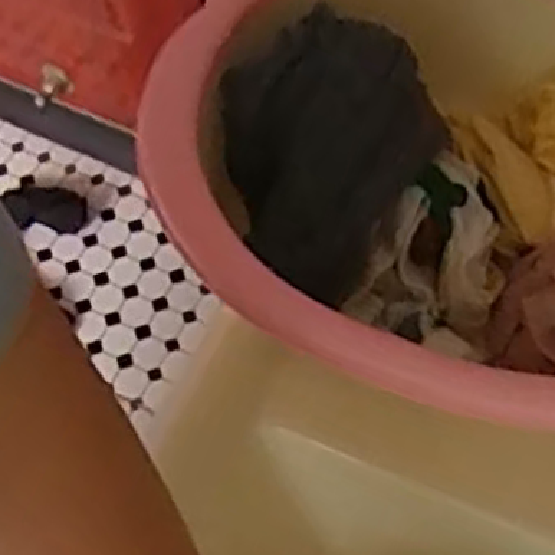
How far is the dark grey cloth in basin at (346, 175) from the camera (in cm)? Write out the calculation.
Opposite edges: (394, 33), (254, 256)
Actual span ≈ 13.2 cm
Span in pixels = sqrt((394 - 254)^2 + (256 - 33)^2) = 263 px
Focal length ≈ 1040 px
Distance from the camera = focal length * actual span / span in pixels = 1040 * 13.2 / 263 = 52.2 cm
